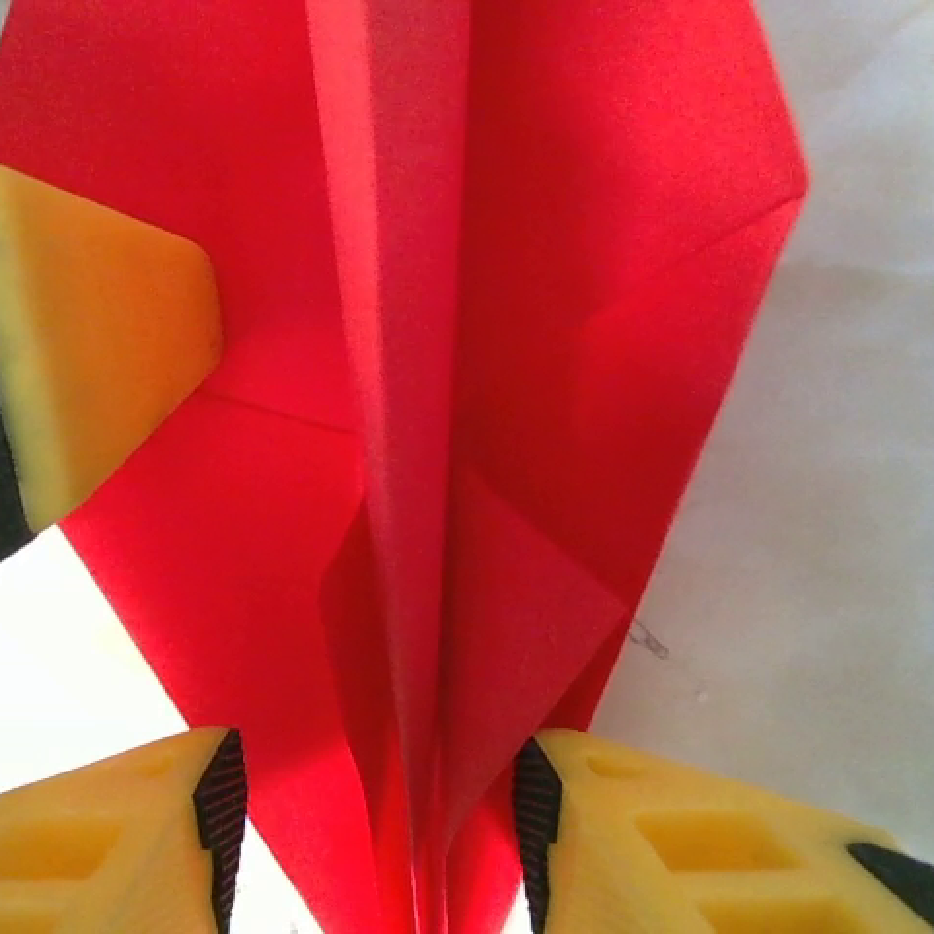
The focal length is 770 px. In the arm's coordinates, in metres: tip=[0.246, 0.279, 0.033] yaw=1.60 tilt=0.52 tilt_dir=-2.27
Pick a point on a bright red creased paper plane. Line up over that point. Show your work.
Bright red creased paper plane: at (495, 224)
Where the gripper would land: (442, 692)
Error right in the image ≈ 0.012 m
Error up in the image ≈ 0.064 m
Image right, in the arm's axes = (cos(yaw), sin(yaw)) = (cos(1.60), sin(1.60)) = (-0.029, 1.000)
Image up, in the arm's axes = (-sin(yaw), cos(yaw)) = (-1.000, -0.029)
Move = error right · image right + error up · image up = 0.012 · (-0.029, 1.000) + 0.064 · (-1.000, -0.029) = (-0.064, 0.010) m
Target = tip + move = (0.246, 0.279) + (-0.064, 0.010) = (0.182, 0.289) m
Length of the move = √((-0.064)² + 0.010²) = 0.065 m
Lined up before moving (within 0.02 m)? 0.065 ≥ 0.02, so no
